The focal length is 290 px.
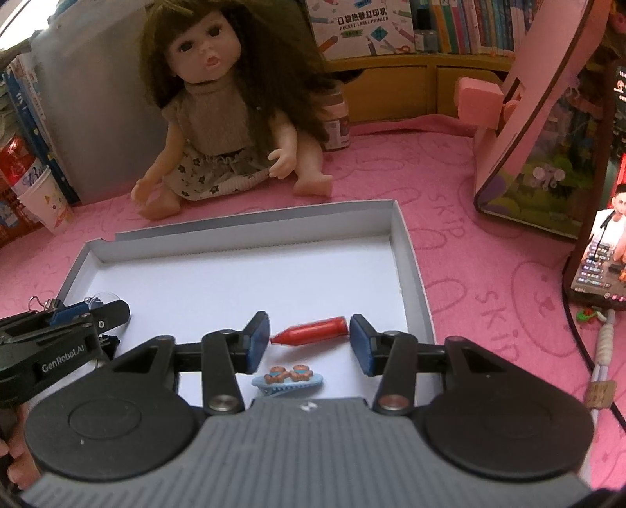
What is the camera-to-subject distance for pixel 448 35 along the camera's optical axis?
0.255 meters

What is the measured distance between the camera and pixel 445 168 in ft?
0.871

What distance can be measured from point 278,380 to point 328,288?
0.073 metres

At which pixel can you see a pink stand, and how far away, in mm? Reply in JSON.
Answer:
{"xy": [540, 117], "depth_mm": 133}

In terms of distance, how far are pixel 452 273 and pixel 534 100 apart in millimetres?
139

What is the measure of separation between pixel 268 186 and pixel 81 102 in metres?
0.328

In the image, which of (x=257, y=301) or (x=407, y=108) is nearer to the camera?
(x=257, y=301)

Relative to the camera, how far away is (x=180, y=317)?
20.2cm

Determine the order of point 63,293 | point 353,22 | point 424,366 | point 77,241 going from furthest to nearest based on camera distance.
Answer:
1. point 77,241
2. point 353,22
3. point 63,293
4. point 424,366

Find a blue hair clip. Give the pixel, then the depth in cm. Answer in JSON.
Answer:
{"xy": [287, 379], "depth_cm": 15.0}

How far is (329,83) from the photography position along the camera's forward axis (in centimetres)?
26.7

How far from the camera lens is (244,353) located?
9.3cm

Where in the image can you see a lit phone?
(603,242)

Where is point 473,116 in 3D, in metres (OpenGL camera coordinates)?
(0.134, 0.109, -0.194)

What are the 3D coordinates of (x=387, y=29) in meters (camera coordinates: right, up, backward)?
(0.089, 0.252, -0.256)

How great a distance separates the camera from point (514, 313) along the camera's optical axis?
6.22 inches

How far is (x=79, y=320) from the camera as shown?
134mm

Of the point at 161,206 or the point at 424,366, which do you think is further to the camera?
the point at 161,206

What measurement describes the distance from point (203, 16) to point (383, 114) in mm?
236

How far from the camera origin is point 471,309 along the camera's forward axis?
168 millimetres
